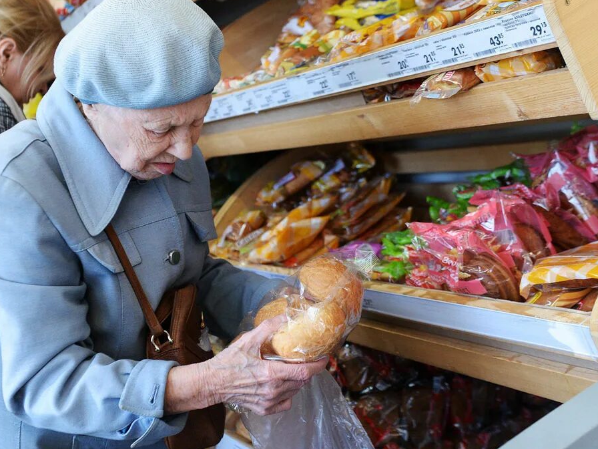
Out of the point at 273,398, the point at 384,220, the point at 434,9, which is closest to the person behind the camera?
the point at 273,398

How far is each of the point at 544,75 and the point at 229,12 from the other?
7.08 ft

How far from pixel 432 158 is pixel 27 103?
1.35 metres

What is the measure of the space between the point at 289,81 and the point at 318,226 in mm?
659

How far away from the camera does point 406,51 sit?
4.92 feet

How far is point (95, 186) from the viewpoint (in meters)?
1.30

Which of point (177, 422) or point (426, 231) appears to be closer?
point (177, 422)

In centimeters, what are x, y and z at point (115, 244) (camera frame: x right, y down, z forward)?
(-34, 4, 132)

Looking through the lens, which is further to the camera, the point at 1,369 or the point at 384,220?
the point at 384,220

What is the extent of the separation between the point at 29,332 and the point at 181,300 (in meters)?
0.34

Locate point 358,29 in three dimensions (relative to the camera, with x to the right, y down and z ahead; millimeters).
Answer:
(178, -584, 2134)

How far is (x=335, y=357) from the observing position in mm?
2362

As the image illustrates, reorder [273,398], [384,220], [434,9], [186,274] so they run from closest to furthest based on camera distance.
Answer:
[273,398] < [186,274] < [434,9] < [384,220]

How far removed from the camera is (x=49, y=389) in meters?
1.18

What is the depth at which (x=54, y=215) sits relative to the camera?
123cm

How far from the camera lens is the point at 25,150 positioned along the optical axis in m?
1.26

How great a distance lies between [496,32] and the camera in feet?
4.23

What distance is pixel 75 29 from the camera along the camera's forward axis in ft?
3.90

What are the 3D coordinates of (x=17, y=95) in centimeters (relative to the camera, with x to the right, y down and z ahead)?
(-84, -38, 207)

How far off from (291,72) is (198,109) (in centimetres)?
71

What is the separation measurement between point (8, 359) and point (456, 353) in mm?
942

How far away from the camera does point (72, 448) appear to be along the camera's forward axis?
1404 millimetres

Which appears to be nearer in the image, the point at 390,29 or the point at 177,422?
the point at 177,422
